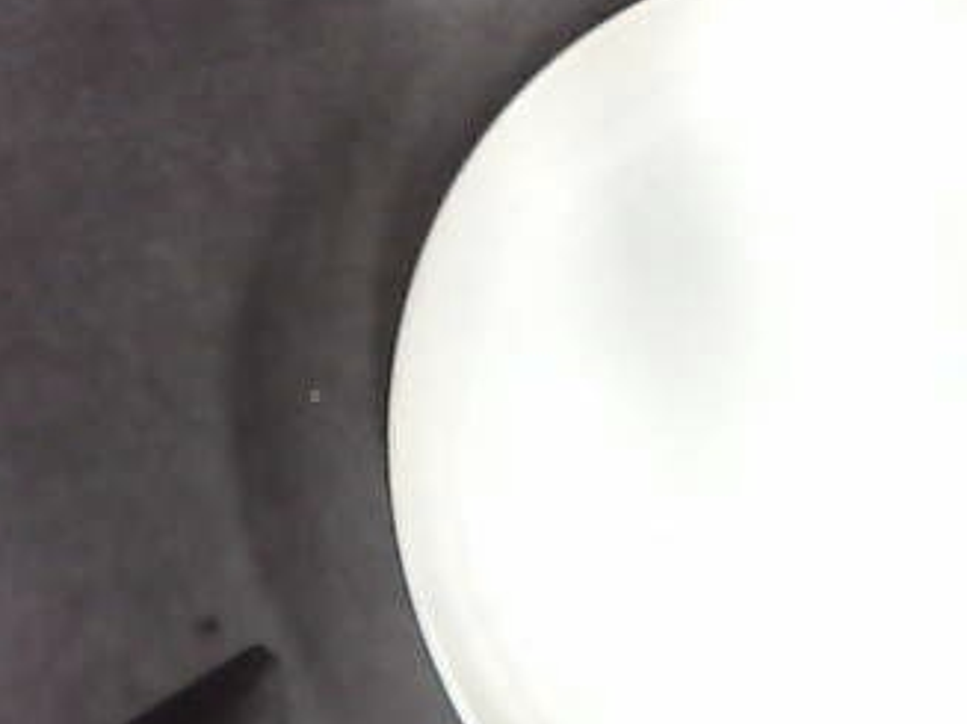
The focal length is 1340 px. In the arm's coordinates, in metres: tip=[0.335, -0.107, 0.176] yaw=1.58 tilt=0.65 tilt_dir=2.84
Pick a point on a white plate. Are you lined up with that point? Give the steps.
White plate: at (859, 353)
Where the gripper would land if lowered straight down: (517, 692)
Offset right in the image ≈ 0.074 m
Offset up in the image ≈ 0.072 m
Image right, in the arm's axes = (cos(yaw), sin(yaw)) = (cos(1.58), sin(1.58)) = (-0.009, 1.000)
Image up, in the arm's axes = (-sin(yaw), cos(yaw)) = (-1.000, -0.009)
Move = offset right × image right + offset up × image up = 0.074 × (-0.009, 1.000) + 0.072 × (-1.000, -0.009) = (-0.073, 0.073) m
Goal = tip + move = (0.335, -0.107) + (-0.073, 0.073) = (0.262, -0.034) m
Length of the move = √((-0.073)² + 0.073²) = 0.103 m
Lined up (within 0.02 m)? 0.103 ≥ 0.02, so no
